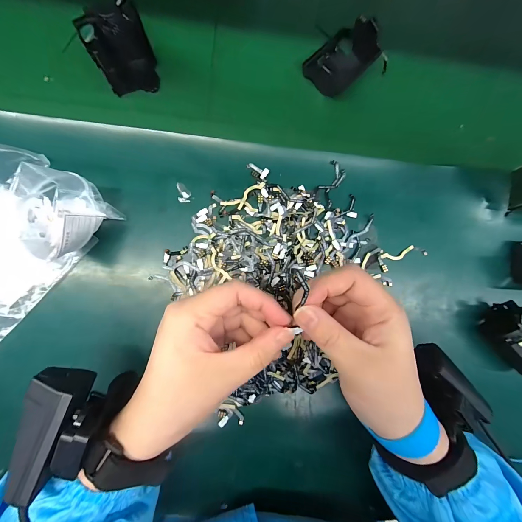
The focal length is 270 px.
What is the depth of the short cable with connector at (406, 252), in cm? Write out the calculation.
Opposite edges: (380, 257), (424, 250)
Real span ≈ 4.7 cm
Span in the image = √((424 − 380)² + (257 − 250)²) = 45 px
Distance = focal length × real span ÷ span in the image = 270 × 4.7 ÷ 45 = 28.2 cm
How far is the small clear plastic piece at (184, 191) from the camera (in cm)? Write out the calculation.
Opposite edges: (182, 183), (182, 203)
Real span ≈ 1.9 cm
Span in the image = 203 − 183 = 20 px
Distance = focal length × real span ÷ span in the image = 270 × 1.9 ÷ 20 = 25.6 cm
